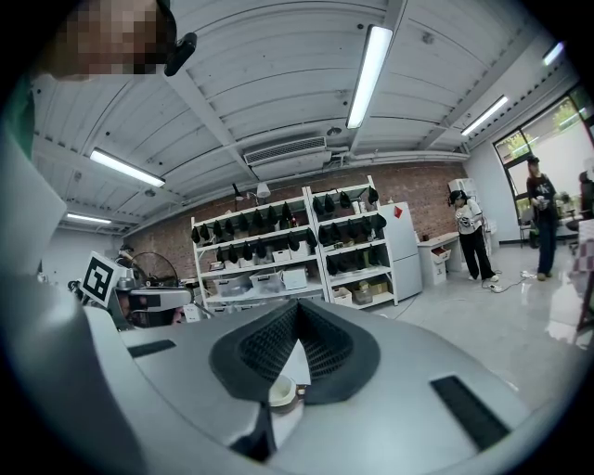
Operator: From the camera, how far is the surface at [377, 207]? A rough figure will do. Answer in a sentence.
Robot: Relative to the camera, the surface at [377, 207] sits at a depth of 2.0 m.
Operator: If you measured straight from the surface at [312, 221] to the surface at [226, 250] with a ruler, what would you get? A rough figure will do. Answer in a sentence.
Robot: From the surface at [312, 221] to the surface at [226, 250] it is 1.5 m.
Operator: Does the surface at [262, 224] lie beyond 1 m of the camera? Write 1 for yes and 0 for no.
Robot: 1
Operator: is the surface at [312, 221] closer than 1.2 m to the camera
Write 1 for yes and 0 for no.
Robot: 0
Operator: camera to the surface at [180, 168] distance pls
A rough figure will do. Answer in a sentence.
Robot: The distance between the lens and the surface at [180, 168] is 2.0 m.
Operator: what is distance between the surface at [229, 303] and the surface at [262, 224]
A rough figure will do. Answer in a sentence.
Robot: The vector from the surface at [229, 303] to the surface at [262, 224] has a length of 1.6 m.
Operator: How far away does the surface at [389, 312] sit from the point where this was shot? A rough figure will do. Answer in a sentence.
Robot: The surface at [389, 312] sits 1.8 m from the camera.
Operator: please estimate depth for the surface at [229, 303]
A rough figure will do. Answer in a sentence.
Robot: The surface at [229, 303] sits 2.2 m from the camera.
